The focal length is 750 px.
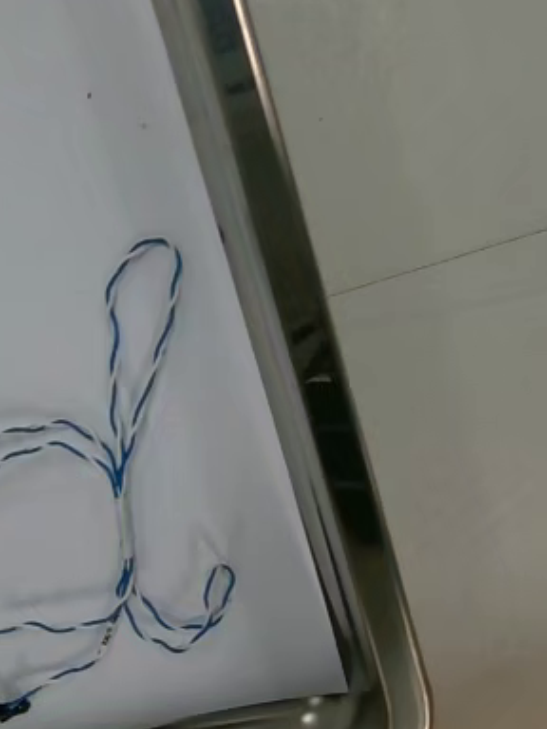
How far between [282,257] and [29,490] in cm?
10.7

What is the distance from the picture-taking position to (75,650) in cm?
22.7

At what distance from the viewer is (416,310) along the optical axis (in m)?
0.209

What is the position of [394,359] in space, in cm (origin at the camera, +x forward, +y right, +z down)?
(21.1, 3.3, -0.1)

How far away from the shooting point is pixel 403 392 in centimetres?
21.2

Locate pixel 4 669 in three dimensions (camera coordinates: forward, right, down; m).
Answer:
(0.230, -0.087, 0.099)

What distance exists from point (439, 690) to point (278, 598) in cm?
5.9

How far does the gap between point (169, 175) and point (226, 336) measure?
46mm

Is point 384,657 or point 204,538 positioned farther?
point 204,538

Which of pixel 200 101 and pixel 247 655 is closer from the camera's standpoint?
pixel 200 101

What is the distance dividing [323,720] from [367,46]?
0.189 m

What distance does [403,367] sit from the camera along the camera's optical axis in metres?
0.211

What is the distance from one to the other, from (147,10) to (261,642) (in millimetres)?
179

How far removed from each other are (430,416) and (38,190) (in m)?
0.125

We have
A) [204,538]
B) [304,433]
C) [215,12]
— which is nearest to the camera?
[215,12]

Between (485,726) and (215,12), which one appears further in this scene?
(485,726)

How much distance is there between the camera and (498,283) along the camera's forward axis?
20.7cm

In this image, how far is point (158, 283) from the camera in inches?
8.28

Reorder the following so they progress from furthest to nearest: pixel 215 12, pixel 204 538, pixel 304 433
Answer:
1. pixel 204 538
2. pixel 304 433
3. pixel 215 12

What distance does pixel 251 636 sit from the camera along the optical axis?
8.74 inches

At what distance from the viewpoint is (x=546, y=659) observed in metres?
0.220

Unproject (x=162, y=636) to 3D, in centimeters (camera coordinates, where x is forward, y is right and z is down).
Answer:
(22.4, -3.4, 8.5)

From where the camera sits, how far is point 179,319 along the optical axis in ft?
0.693
